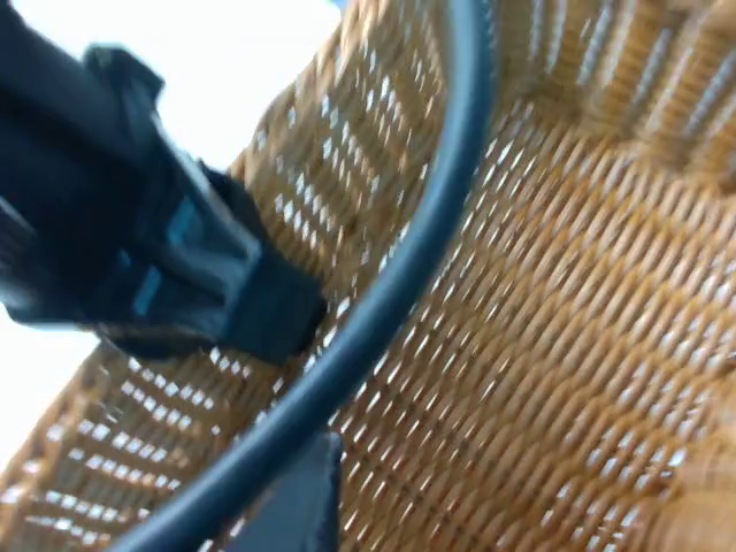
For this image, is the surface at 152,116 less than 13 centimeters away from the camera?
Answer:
Nope
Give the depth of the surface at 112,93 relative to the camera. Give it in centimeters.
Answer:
Maybe 16.1 centimeters.
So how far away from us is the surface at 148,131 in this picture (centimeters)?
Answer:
Around 16.7 centimeters.
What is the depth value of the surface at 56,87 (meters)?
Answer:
Approximately 0.148 meters.
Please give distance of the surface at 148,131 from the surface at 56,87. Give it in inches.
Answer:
The distance is about 0.9 inches.
